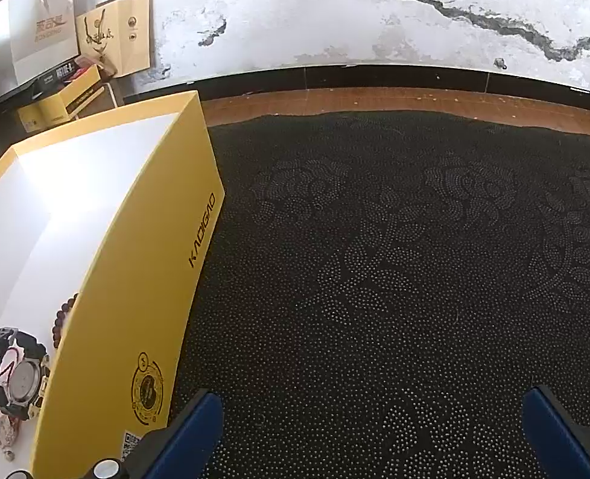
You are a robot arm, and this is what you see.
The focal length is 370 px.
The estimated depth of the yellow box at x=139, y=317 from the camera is 19.0 cm.
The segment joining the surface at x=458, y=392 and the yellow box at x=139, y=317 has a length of 19.2 cm.
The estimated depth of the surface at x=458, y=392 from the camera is 19.2 cm.
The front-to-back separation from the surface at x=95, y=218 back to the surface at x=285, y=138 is 5.6 cm.
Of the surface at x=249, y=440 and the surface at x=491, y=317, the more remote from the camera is the surface at x=491, y=317.
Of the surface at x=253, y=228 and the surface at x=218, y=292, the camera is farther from the surface at x=253, y=228.
